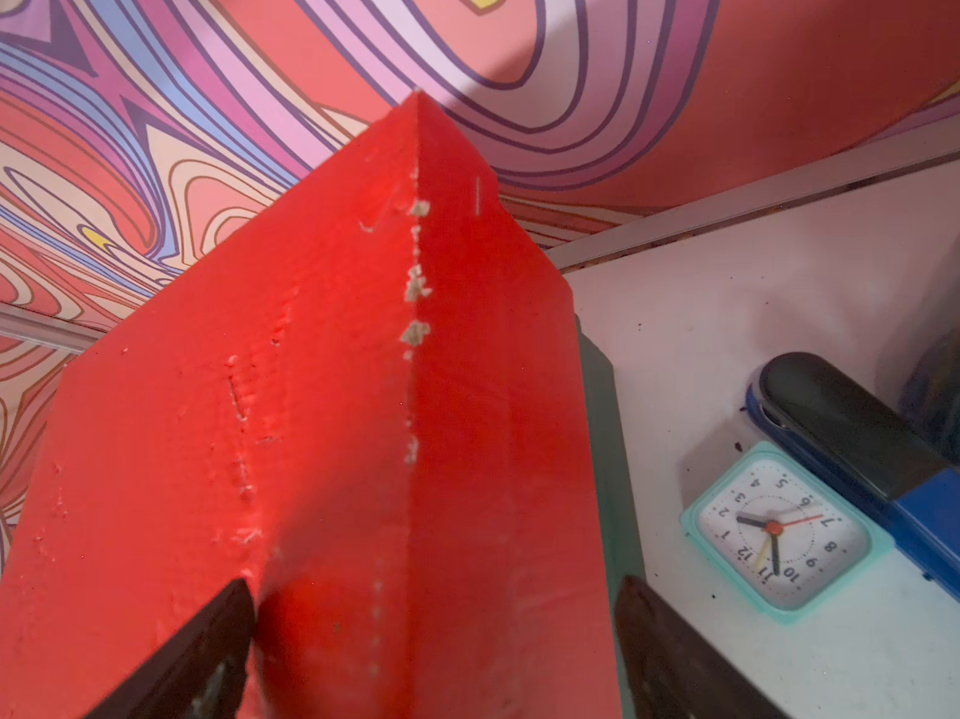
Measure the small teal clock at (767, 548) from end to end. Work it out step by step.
Physical span ≈ 6.1 cm
Edges: (733, 583), (830, 488)
Span in the image = √((830 − 733)² + (583 − 488)²) = 136 px
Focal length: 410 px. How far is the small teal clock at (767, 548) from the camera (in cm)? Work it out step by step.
Distance from the camera = focal length × physical span ÷ span in the image = 410 × 6.1 ÷ 136 = 18.4 cm
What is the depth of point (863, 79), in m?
0.22
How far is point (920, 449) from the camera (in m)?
0.16
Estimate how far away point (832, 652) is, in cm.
19.7
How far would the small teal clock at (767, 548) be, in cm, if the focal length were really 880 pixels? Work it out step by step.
Distance from the camera = focal length × physical span ÷ span in the image = 880 × 6.1 ÷ 136 = 39.5 cm
